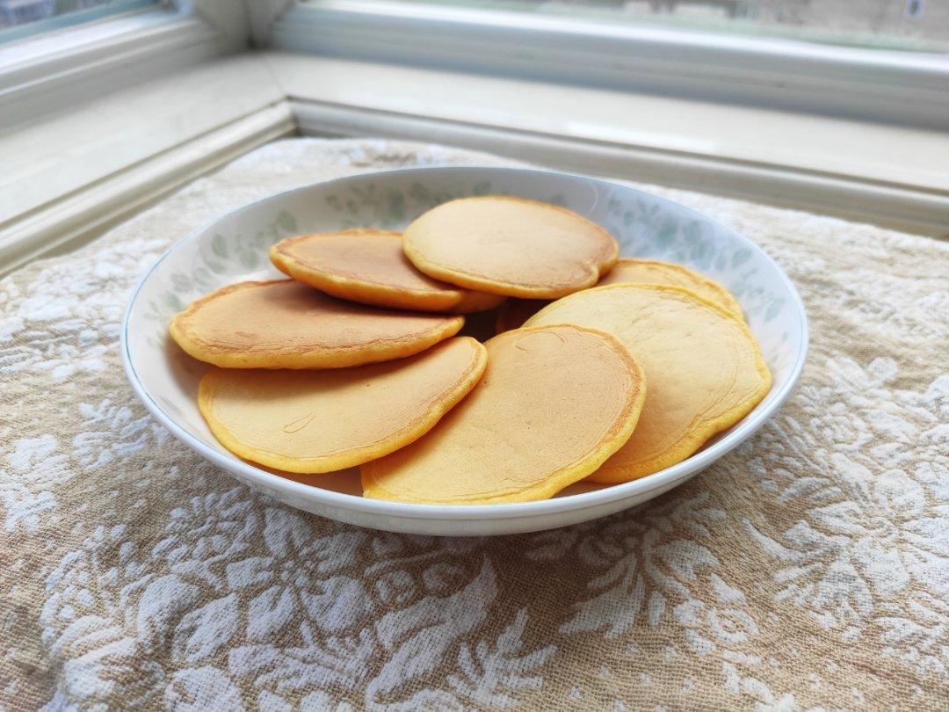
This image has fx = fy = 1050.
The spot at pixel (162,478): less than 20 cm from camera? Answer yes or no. No
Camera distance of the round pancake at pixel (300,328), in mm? Roughly 315 mm from the viewpoint.
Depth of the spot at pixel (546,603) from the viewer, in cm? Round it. Approximately 27 cm.
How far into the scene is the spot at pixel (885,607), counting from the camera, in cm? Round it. Looks like 27 cm.
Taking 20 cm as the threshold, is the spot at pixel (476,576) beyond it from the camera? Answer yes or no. Yes
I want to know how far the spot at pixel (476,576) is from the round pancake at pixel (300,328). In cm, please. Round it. 9 cm
